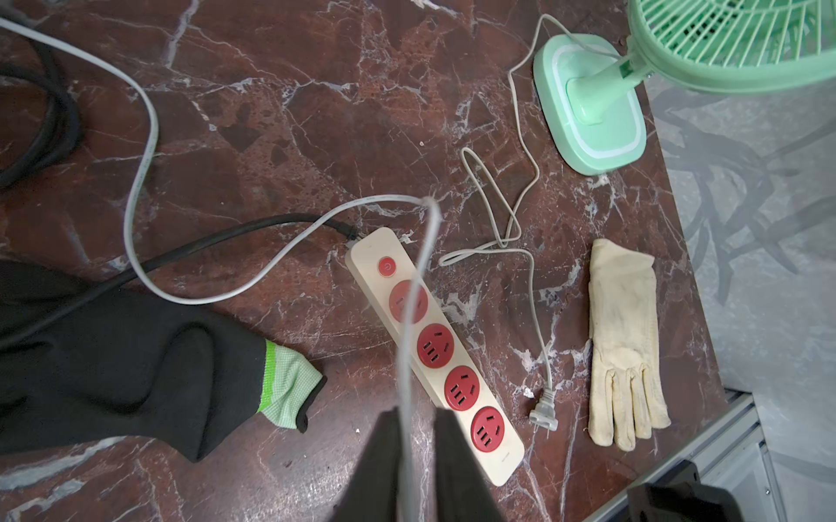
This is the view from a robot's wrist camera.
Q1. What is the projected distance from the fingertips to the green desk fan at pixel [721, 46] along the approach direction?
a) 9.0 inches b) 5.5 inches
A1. a

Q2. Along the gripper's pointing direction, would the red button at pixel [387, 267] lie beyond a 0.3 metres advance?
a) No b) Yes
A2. a

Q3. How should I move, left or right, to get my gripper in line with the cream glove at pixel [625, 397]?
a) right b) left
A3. a

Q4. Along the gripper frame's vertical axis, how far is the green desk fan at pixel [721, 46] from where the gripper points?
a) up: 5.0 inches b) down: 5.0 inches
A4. a

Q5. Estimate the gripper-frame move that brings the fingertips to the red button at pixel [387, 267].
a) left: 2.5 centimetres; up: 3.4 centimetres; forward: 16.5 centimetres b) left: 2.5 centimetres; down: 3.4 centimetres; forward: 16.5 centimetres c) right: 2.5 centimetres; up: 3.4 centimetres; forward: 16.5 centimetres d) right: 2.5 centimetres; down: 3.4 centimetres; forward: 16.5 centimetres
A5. b

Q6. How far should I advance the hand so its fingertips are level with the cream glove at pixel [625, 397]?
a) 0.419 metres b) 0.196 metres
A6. b

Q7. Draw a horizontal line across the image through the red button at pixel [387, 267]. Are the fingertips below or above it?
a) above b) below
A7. b

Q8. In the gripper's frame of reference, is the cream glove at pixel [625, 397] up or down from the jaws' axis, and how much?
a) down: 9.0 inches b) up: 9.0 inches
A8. a

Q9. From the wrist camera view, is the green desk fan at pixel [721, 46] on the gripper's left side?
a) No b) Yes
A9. a

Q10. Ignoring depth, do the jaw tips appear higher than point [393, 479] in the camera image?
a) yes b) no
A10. a

